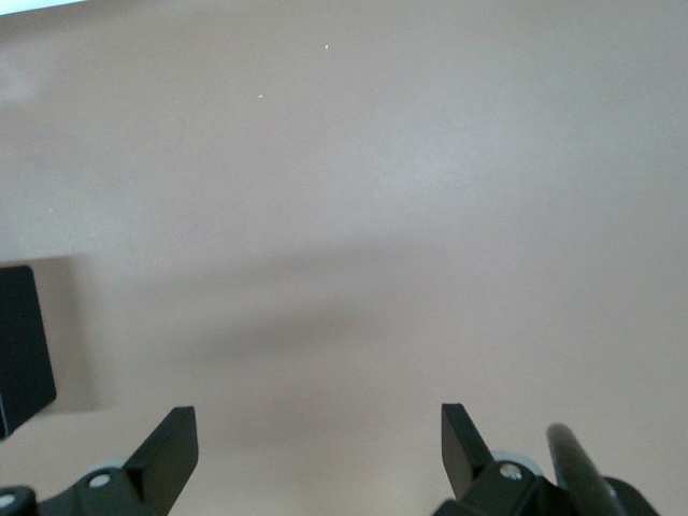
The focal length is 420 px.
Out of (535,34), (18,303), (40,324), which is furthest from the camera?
(40,324)

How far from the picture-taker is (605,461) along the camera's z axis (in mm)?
631

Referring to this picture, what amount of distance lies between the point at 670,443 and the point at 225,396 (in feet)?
2.239

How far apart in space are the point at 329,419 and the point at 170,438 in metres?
0.558

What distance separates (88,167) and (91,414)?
1.306 ft

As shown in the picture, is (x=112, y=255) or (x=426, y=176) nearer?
(x=426, y=176)

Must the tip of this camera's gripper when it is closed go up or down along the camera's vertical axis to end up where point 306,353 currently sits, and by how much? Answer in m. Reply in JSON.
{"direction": "down", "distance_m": 0.084}

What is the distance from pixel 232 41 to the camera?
1.934 feet

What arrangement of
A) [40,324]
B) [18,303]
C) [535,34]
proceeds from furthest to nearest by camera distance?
[40,324]
[18,303]
[535,34]

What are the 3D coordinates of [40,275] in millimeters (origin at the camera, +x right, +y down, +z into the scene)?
(-483, 25, 649)

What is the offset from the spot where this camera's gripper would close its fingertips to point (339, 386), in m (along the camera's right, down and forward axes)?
(-0.001, 0.136, 0.479)

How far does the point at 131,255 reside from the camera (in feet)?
2.092

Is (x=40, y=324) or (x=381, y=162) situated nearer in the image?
(x=381, y=162)

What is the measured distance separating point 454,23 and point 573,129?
22.2 cm

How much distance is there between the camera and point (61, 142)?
623mm

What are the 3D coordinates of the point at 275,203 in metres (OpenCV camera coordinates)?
(-0.105, -0.083, 0.614)

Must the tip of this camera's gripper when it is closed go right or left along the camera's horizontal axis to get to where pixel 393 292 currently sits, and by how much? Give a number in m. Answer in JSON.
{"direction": "right", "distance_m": 0.081}

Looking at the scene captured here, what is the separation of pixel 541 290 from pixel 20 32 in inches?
33.50

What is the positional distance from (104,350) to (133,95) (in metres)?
0.399

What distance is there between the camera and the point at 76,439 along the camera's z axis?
68.2 cm

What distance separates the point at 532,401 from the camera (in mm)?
626

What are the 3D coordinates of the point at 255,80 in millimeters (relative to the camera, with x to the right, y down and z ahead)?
(-131, -258, 594)

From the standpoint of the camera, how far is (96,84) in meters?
0.609

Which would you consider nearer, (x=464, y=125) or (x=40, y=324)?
(x=464, y=125)

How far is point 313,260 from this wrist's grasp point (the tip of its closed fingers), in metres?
0.463

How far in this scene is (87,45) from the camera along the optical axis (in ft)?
1.979

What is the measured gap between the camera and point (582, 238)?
0.593 m
